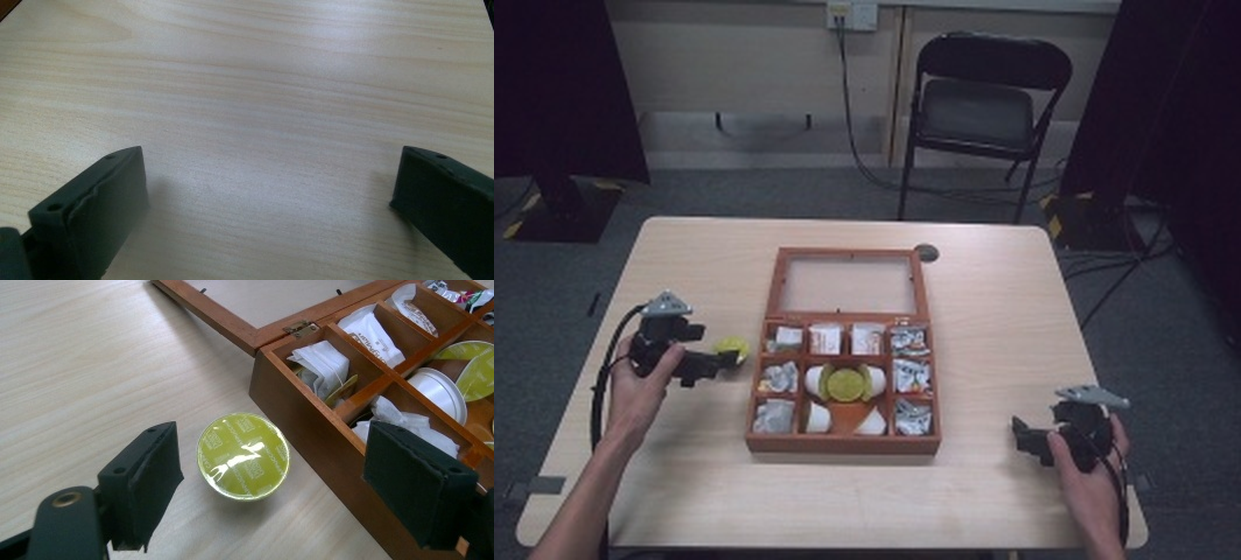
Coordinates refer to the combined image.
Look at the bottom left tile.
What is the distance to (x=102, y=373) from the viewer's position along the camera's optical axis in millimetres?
202

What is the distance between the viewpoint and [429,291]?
23.6cm

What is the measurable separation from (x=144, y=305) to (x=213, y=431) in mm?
182

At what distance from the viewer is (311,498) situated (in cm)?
17.0

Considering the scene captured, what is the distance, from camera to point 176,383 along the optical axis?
0.206 m

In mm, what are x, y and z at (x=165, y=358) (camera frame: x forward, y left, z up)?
(218, 71, 53)

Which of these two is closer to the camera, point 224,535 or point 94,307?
point 224,535

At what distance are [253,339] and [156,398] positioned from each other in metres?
0.087

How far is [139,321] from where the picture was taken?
0.238 metres

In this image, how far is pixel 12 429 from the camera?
0.552 feet

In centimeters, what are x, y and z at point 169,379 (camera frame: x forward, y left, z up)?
(20.7, 6.4, 3.3)

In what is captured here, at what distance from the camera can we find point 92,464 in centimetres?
16.4

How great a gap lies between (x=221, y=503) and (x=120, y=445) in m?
0.080

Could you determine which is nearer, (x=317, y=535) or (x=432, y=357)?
(x=317, y=535)

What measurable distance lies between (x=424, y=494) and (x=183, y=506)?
0.131 m

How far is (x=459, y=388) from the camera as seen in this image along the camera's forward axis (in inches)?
7.46
